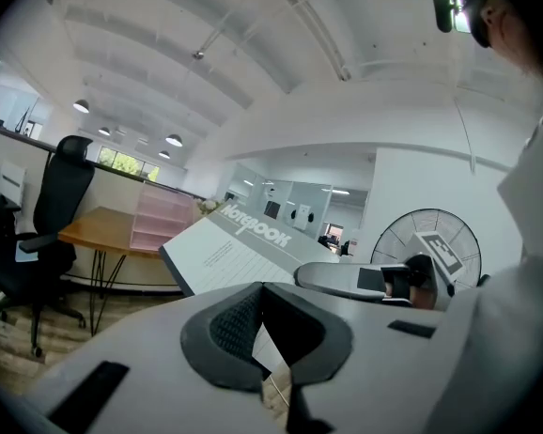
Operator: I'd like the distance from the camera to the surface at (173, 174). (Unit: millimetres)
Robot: The depth is 4900 millimetres.
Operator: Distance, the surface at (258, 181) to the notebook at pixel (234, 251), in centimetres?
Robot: About 464.4 centimetres.
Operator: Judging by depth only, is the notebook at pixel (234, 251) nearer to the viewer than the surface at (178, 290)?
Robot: yes
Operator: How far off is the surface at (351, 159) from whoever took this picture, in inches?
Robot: 124.2 inches, roughly.
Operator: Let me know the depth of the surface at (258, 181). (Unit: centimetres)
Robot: About 462.0 centimetres.
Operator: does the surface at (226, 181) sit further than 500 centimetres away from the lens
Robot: no
